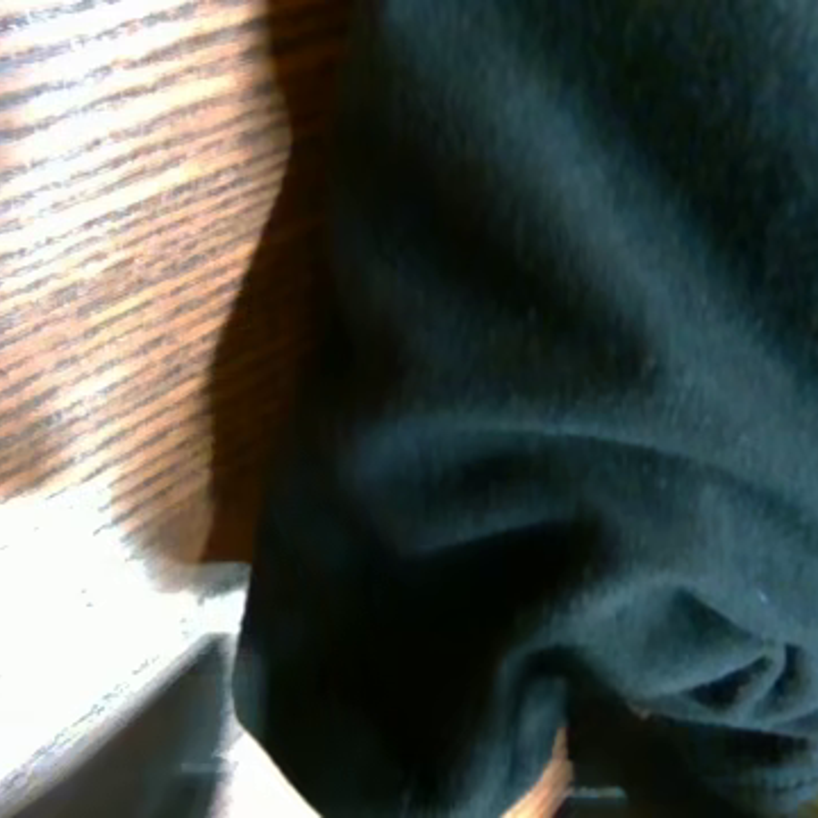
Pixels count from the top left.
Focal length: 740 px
Q: What's the along-axis gap between the gripper tips and the black garment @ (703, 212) in centimetres?
A: About 2.9 cm
Q: Compute the x-y correction (end-effector frame, no approach) needed to point the gripper at the black garment. (in centimetres)
A: 4.1 cm to the right, 5.3 cm up
